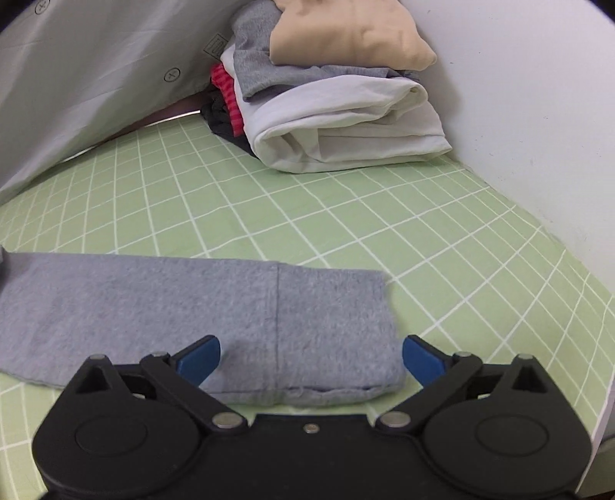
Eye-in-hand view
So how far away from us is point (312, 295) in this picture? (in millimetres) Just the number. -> 187
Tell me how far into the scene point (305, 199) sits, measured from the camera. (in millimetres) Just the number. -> 265
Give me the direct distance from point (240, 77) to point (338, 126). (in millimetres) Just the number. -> 126
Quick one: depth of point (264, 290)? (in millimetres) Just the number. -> 186
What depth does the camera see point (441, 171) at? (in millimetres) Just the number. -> 338
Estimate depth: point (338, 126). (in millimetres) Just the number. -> 261
